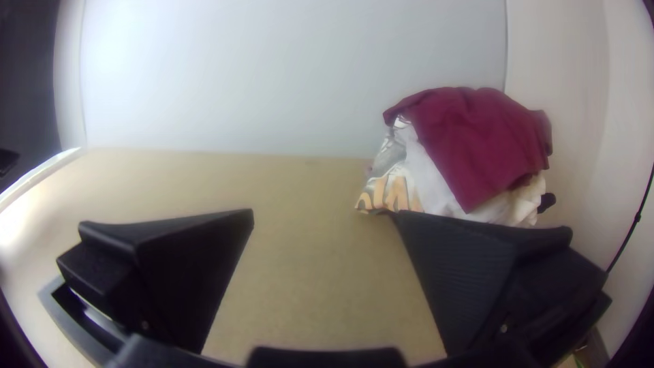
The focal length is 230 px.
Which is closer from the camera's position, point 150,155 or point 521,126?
point 521,126

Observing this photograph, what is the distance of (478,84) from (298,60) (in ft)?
1.81

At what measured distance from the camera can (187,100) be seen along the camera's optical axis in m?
0.64

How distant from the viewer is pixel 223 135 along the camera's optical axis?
2.233 ft

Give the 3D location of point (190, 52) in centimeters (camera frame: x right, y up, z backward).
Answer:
(-42.8, 32.5, -58.6)

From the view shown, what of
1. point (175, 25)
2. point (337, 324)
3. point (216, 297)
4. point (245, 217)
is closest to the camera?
point (216, 297)

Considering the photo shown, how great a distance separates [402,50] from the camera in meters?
0.58

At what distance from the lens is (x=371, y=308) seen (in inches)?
7.59

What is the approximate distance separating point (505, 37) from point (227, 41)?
88.0cm

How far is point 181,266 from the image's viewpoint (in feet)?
0.18

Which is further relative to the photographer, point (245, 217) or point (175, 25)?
point (175, 25)

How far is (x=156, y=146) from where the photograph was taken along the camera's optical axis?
0.70m

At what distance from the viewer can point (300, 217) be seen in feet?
1.11

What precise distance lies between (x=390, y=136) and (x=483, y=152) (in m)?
0.20

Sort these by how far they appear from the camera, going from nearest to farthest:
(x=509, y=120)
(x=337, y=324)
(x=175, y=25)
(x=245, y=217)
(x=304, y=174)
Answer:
(x=245, y=217) < (x=337, y=324) < (x=509, y=120) < (x=304, y=174) < (x=175, y=25)

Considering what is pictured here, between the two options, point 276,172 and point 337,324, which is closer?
point 337,324

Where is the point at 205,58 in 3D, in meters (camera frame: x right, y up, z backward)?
(-0.369, 0.296, -0.593)

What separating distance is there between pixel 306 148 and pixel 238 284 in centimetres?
50.2

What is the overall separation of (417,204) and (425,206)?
0.04m

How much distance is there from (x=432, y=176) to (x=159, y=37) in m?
0.87

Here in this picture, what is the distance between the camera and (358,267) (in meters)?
0.25

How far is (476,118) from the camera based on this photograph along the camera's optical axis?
0.750 ft

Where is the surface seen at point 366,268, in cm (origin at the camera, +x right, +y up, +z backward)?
(4.4, -12.9, -24.6)
